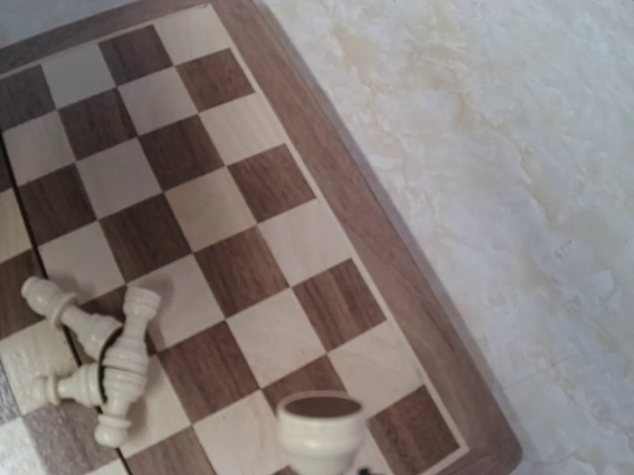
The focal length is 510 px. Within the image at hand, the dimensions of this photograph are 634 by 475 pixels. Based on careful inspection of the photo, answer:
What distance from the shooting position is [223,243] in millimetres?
208

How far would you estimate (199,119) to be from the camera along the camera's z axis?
22.7 cm

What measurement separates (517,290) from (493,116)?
10.6cm

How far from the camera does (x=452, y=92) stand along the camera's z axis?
28.8 centimetres

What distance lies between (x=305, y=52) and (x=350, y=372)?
18.1 centimetres

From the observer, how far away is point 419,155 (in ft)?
0.881

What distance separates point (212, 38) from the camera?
244mm

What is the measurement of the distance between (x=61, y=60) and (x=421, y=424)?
0.235 metres

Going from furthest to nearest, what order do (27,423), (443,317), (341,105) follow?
(341,105) > (443,317) > (27,423)

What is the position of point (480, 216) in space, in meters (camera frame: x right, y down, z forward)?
(0.090, -0.012, 0.262)

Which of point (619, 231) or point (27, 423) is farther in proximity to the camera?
point (619, 231)

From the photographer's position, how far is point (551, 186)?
27.7cm

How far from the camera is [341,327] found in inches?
8.04

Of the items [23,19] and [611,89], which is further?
[611,89]

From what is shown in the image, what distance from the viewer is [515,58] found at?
308 millimetres

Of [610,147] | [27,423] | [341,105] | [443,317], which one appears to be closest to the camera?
[27,423]

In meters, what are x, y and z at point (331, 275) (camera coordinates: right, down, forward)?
(0.008, 0.016, 0.211)

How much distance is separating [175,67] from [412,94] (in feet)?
0.437

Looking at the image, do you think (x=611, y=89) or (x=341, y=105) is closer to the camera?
(x=341, y=105)

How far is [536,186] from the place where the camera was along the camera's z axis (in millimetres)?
275

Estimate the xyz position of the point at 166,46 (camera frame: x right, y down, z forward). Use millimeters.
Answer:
(-73, -96, 238)

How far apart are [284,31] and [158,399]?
21.4cm

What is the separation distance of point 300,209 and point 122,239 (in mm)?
77
